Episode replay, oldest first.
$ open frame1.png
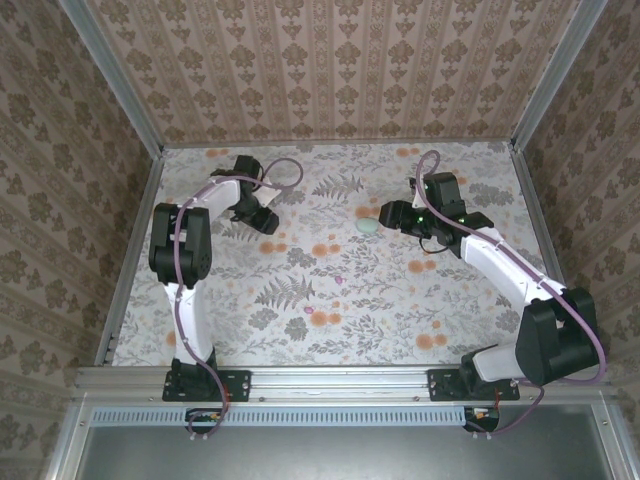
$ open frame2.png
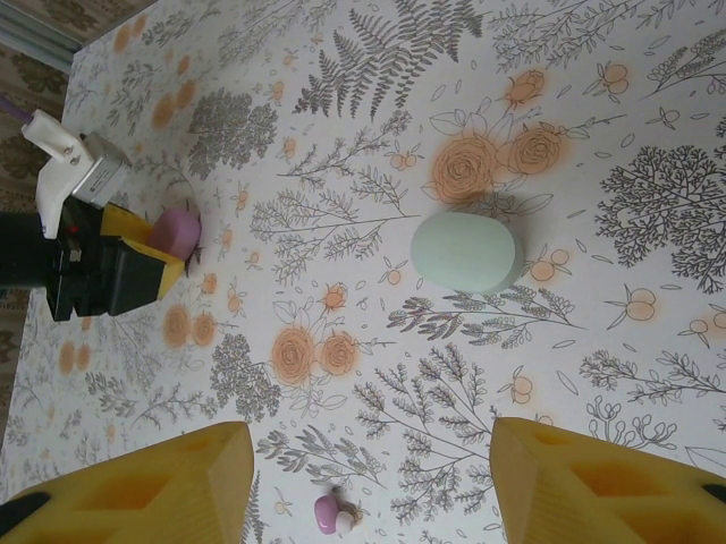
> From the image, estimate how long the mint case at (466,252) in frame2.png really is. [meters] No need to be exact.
0.06
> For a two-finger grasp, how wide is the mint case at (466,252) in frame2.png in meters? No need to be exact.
0.04
